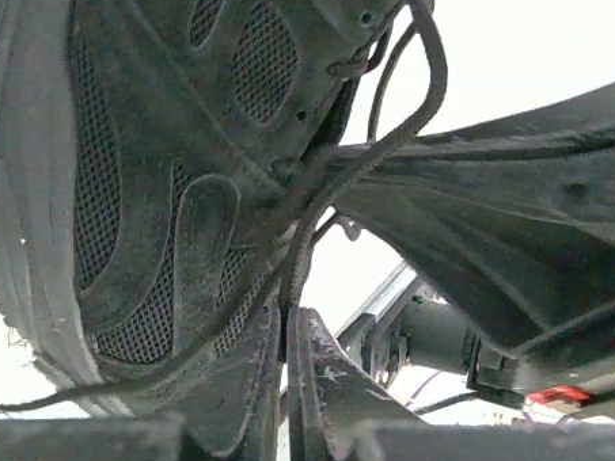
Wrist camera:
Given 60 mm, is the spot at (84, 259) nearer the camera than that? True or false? False.
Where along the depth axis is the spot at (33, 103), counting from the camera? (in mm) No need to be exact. 146 mm.
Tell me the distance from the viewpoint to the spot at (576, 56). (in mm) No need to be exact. 709 mm.
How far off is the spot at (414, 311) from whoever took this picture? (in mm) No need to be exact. 545 mm.
